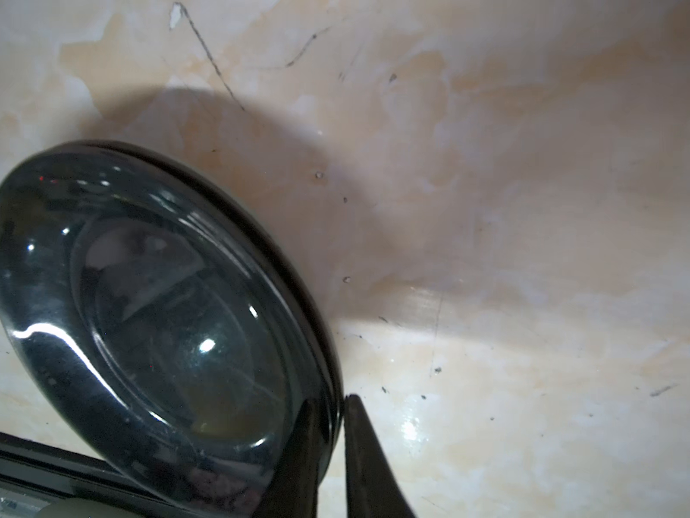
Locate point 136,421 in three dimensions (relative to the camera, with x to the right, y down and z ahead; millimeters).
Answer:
(-106, 77, 145)

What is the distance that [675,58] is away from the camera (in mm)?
79

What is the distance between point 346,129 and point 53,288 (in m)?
0.142

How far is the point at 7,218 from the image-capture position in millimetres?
104

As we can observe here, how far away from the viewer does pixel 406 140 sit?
94 mm

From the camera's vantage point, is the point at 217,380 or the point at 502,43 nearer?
the point at 502,43

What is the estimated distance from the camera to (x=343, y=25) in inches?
3.30

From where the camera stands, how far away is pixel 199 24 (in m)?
0.088

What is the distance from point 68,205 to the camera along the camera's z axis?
0.102 metres

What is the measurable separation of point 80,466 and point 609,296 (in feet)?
1.032

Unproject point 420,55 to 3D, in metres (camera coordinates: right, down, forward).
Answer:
(0.022, -0.057, 0.085)

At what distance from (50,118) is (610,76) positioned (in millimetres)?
190

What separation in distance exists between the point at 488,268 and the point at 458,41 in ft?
0.226

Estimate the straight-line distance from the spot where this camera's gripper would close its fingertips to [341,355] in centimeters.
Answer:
3.6

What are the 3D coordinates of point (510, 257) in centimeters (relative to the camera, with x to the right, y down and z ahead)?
(5.8, -0.1, 10.5)

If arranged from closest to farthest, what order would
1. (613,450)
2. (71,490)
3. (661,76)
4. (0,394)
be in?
(661,76) < (613,450) < (0,394) < (71,490)

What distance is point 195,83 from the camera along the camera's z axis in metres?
0.095

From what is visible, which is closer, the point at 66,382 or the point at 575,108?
the point at 575,108

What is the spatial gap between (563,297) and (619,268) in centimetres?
1.8

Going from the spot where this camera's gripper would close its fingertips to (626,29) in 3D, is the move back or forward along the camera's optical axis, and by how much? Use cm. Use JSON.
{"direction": "back", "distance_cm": 1.8}

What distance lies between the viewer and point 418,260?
10.9 cm

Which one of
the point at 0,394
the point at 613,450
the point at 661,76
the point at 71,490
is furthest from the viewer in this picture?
the point at 71,490

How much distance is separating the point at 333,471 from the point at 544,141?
0.173 metres

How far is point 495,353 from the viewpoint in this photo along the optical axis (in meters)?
0.121

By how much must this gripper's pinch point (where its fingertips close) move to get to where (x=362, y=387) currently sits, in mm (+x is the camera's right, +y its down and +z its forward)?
(13, 9, 41)

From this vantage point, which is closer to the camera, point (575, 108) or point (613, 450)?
point (575, 108)

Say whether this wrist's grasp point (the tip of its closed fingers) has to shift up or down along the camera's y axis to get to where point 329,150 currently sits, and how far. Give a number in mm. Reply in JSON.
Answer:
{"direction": "up", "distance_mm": 82}
